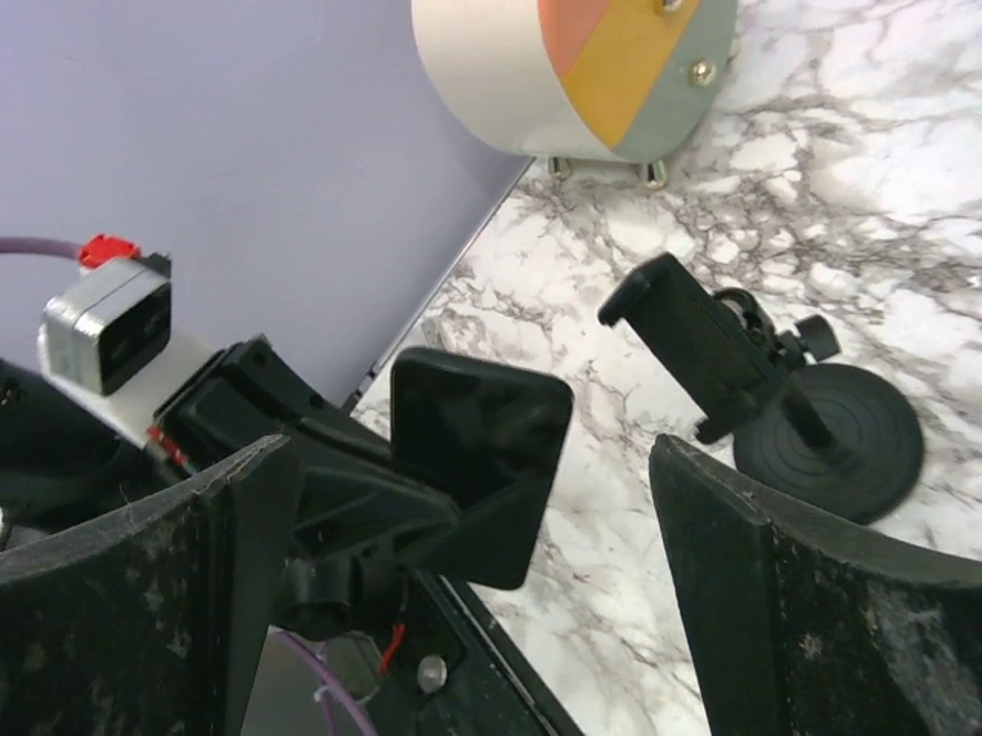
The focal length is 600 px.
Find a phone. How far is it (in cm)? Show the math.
Position in the image: (479, 425)
Edges: (391, 450), (550, 488)
Apparent size = √((550 − 391)² + (488 − 450)²) = 163 px
Real size ≈ 6.9 cm
Distance = focal length × real size / apparent size = 600 × 6.9 / 163 = 25.4 cm
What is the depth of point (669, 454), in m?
0.132
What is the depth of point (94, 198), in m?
0.543
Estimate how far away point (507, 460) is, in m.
0.247
